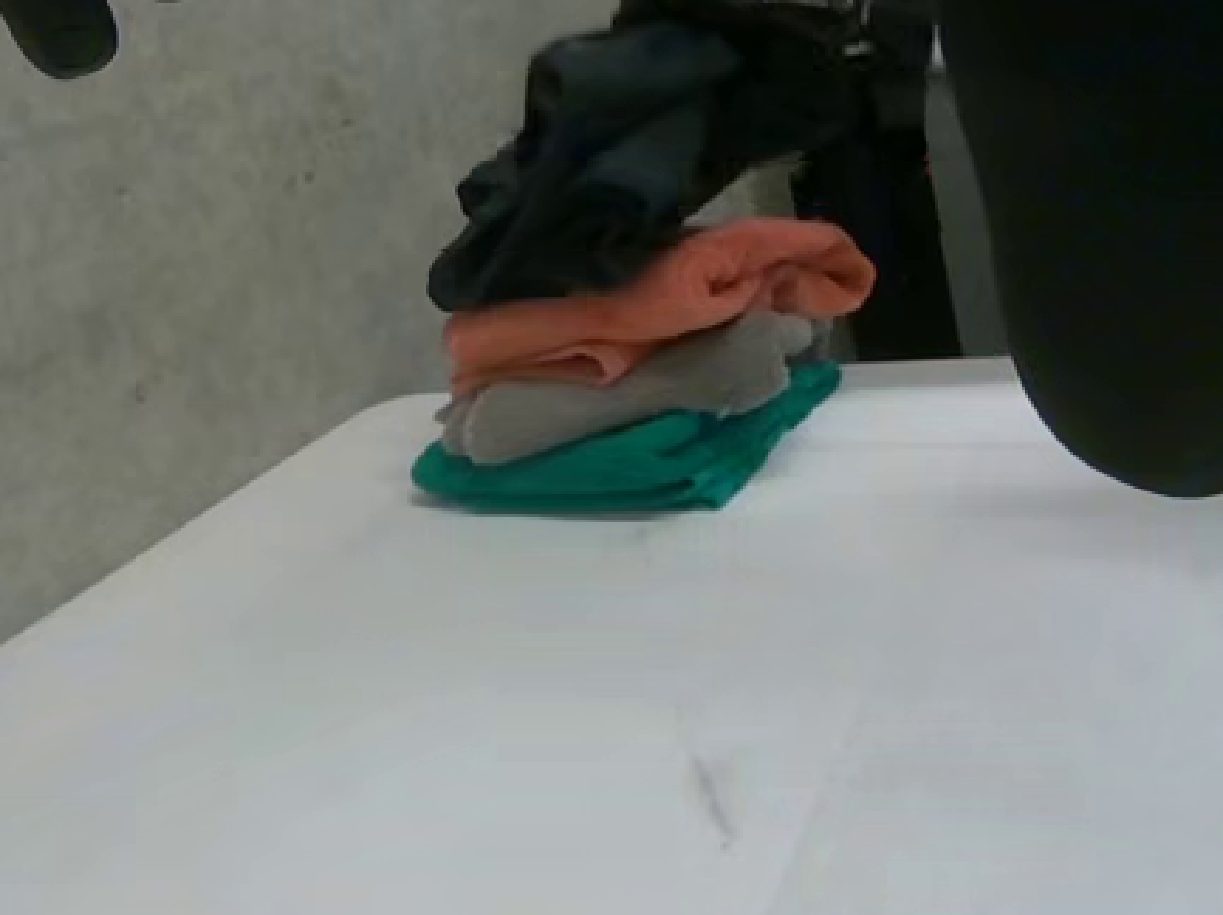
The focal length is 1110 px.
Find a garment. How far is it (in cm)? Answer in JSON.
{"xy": [764, 261], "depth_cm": 61.5}
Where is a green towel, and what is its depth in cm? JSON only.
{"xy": [670, 464], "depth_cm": 59.1}
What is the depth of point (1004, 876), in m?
0.325
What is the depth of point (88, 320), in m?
0.778
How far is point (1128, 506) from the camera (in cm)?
49.4
